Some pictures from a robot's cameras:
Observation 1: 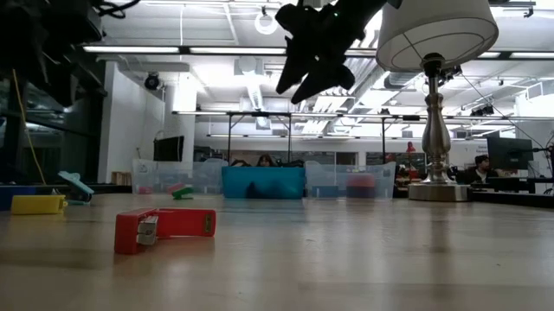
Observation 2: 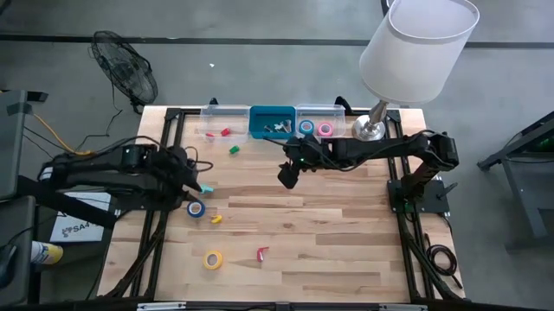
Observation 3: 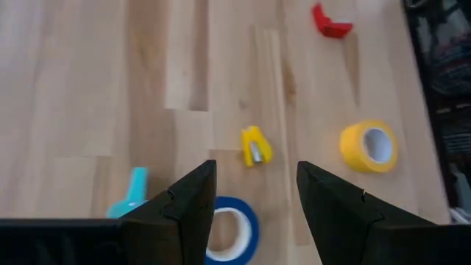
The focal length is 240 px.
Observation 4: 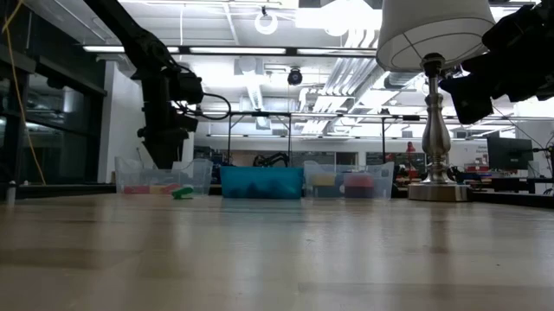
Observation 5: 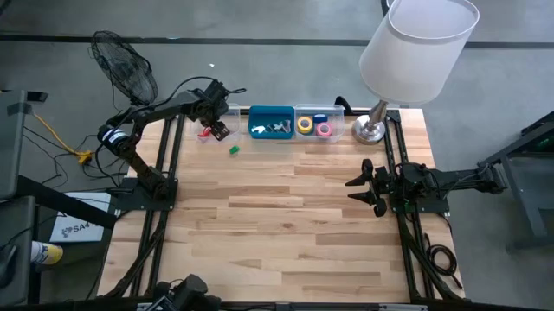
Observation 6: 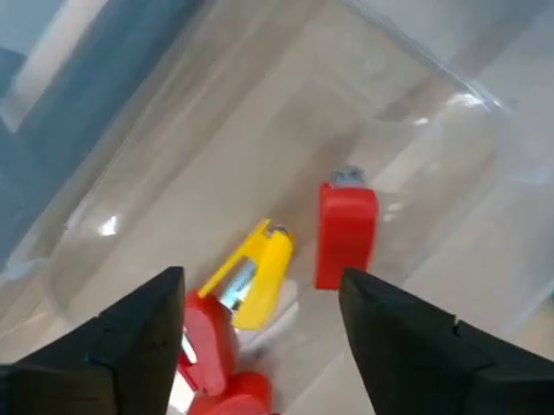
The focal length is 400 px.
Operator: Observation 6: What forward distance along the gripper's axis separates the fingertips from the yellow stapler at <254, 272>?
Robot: 3.1 centimeters more.
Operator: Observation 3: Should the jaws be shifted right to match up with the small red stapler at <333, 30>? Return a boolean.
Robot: true
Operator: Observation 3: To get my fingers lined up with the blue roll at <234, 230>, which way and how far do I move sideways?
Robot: Just about 1.3 centimeters left.
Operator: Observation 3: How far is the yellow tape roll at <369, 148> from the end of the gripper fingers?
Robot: Around 23.3 centimeters, I'd say.
